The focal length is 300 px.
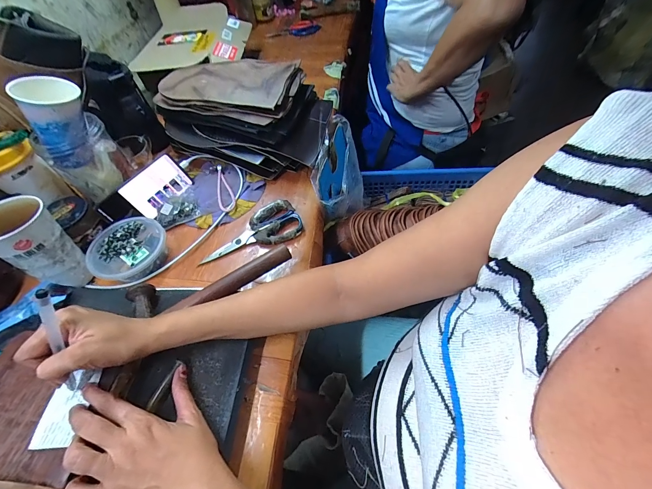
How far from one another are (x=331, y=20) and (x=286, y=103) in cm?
80.5

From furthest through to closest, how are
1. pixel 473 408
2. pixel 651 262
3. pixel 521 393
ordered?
pixel 473 408, pixel 521 393, pixel 651 262

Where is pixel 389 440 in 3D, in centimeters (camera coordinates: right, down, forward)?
(7.0, 21.7, 33.1)

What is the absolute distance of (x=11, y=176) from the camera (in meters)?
0.473

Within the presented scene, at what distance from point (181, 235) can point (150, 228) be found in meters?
0.049

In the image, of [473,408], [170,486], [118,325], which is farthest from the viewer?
[118,325]

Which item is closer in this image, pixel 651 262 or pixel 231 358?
pixel 651 262

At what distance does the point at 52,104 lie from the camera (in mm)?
408

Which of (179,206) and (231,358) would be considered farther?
(179,206)

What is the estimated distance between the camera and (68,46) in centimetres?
50.8

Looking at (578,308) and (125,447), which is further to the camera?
(125,447)

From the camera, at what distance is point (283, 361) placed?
1.283 feet

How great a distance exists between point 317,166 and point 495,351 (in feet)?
1.432

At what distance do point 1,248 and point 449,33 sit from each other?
77.4 cm

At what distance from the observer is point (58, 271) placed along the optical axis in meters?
0.439

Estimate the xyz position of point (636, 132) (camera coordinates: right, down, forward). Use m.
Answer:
(0.179, -0.064, 0.172)

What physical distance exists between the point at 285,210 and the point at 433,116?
1.702 ft

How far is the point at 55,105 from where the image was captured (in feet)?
1.348

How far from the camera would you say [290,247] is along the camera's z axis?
501mm

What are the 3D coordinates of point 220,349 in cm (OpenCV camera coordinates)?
(-13.2, 13.1, 37.4)

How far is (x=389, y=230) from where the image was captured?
584 mm

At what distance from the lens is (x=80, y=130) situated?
0.458 m

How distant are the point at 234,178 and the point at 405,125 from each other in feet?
1.637
